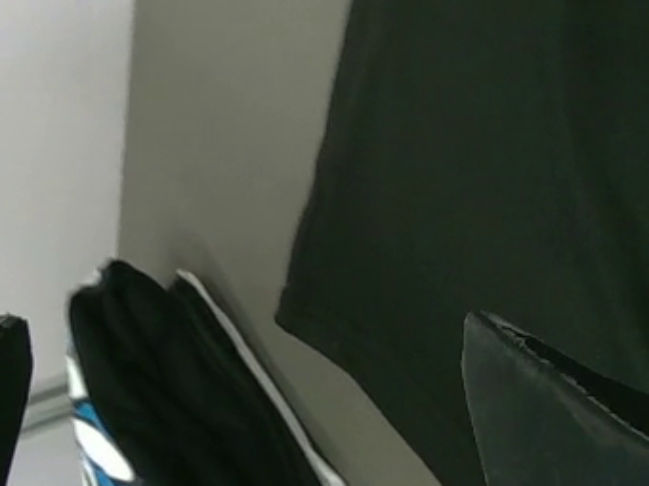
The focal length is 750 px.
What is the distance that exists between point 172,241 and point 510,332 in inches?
13.58

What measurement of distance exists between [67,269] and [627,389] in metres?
0.478

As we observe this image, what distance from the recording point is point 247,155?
35.8 cm

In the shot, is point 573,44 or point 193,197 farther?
point 193,197

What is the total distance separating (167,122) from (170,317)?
11.6cm

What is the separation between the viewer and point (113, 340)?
36.6cm

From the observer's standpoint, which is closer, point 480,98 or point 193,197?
point 480,98

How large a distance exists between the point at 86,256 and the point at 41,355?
10.2cm

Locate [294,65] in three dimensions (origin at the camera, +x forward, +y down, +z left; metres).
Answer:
(0.308, -0.073, 0.013)

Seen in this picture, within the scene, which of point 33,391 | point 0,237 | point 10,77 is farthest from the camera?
point 33,391

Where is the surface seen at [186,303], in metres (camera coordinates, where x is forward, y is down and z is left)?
(0.389, 0.032, 0.073)

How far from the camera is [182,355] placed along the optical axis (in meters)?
0.368

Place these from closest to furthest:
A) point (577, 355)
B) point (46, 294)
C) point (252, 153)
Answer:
point (577, 355)
point (252, 153)
point (46, 294)

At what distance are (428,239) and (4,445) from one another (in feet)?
0.561

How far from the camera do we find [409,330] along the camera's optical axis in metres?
0.289

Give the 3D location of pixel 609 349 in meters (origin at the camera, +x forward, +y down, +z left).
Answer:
(0.220, 0.030, -0.080)

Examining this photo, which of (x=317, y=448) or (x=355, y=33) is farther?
(x=317, y=448)

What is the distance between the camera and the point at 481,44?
0.226 m

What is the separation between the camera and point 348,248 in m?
0.303

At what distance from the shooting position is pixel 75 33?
0.409 m

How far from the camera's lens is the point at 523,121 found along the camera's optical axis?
22.2cm

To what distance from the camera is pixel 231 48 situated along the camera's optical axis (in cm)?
34.6

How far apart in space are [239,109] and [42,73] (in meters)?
0.140
